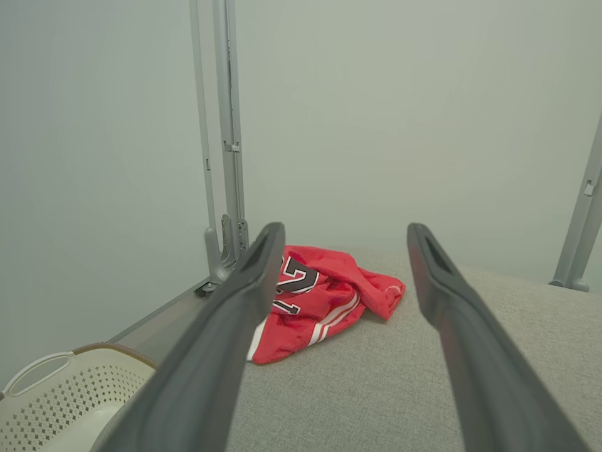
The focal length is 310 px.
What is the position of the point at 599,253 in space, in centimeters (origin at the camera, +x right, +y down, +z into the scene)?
(72.8, 7.0, 65.7)

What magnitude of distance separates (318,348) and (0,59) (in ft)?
2.126

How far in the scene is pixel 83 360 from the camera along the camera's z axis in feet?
2.205

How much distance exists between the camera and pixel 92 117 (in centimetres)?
63.9

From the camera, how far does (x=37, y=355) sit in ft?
2.092

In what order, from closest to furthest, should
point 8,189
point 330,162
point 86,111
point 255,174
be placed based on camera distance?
point 8,189
point 86,111
point 330,162
point 255,174

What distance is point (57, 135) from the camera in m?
0.593

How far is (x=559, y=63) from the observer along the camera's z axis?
1.901ft

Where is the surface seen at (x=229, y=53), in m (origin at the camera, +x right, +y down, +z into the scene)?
(-0.213, -0.515, 0.918)

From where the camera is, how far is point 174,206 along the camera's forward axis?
883 millimetres

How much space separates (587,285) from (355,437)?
80.1 centimetres

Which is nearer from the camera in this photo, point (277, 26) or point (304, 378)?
point (304, 378)

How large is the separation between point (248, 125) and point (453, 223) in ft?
2.268

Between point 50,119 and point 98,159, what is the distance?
11.2cm

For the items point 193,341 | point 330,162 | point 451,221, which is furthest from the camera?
point 330,162

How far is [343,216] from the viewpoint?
939mm

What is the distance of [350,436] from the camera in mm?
267

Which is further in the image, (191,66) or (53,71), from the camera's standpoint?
(191,66)

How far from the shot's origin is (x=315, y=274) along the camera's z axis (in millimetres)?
394

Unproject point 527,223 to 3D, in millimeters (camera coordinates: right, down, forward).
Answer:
(567, -5, 705)

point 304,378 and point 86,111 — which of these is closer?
point 304,378

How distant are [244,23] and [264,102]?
0.227 m

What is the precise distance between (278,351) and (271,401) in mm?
53
